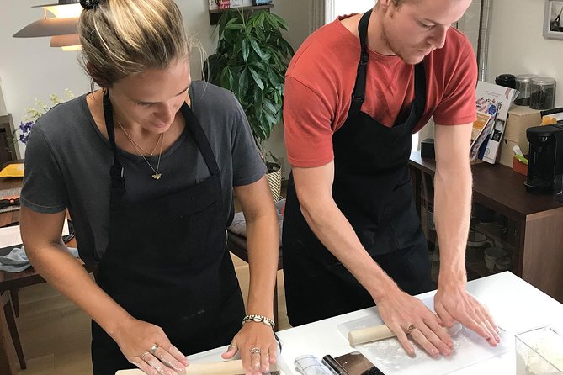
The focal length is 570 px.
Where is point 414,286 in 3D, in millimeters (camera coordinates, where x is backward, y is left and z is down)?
(-1571, -364, 271)

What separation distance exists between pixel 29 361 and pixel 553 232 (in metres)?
2.28

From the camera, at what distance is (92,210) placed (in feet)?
3.82

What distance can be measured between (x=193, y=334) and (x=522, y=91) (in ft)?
5.95

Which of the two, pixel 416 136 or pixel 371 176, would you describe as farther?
pixel 416 136

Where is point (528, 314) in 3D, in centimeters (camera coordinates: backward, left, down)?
(-124, -53, 28)

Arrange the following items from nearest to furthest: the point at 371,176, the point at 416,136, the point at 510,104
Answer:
the point at 371,176 < the point at 510,104 < the point at 416,136

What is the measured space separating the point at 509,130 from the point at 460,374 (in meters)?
1.54

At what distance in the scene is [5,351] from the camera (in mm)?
2102

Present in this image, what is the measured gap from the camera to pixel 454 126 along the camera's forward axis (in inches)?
56.6

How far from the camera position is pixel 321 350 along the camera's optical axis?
1.15 m

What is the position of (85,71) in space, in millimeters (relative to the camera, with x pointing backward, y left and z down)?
(-1029, 352, -207)

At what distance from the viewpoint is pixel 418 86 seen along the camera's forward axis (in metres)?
1.41

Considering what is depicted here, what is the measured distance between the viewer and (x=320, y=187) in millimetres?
1308

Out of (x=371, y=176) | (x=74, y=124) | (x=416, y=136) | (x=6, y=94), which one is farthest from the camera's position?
(x=6, y=94)

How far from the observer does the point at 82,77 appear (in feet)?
13.2

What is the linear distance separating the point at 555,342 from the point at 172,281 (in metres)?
0.76

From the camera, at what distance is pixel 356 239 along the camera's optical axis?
132cm

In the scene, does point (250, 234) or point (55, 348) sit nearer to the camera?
point (250, 234)

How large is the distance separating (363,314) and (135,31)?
0.76 m

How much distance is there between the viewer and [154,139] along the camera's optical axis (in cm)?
119

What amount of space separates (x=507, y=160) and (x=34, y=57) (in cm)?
310

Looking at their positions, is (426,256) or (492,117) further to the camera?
(492,117)
